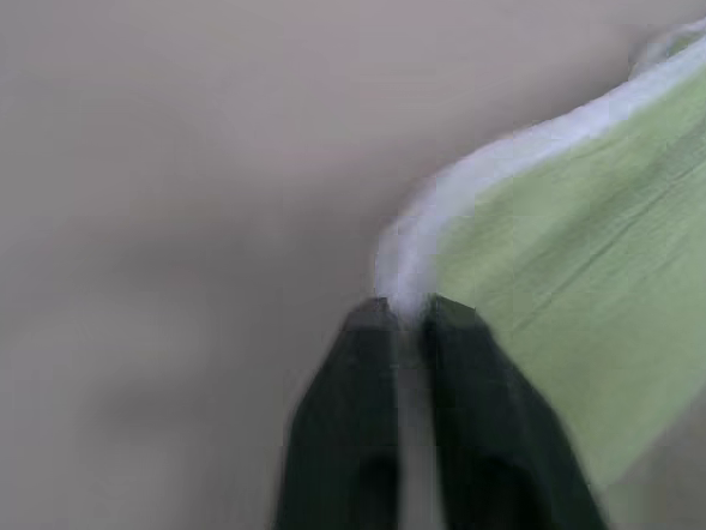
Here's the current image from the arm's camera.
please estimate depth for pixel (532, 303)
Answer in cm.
That's 11.0 centimeters.
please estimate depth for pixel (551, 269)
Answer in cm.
That's 11.2 centimeters.
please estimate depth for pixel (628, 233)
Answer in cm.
That's 12.1 centimeters.
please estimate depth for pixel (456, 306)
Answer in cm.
That's 8.7 centimeters.
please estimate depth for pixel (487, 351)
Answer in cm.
That's 7.3 centimeters.
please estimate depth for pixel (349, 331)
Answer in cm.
That's 7.9 centimeters.
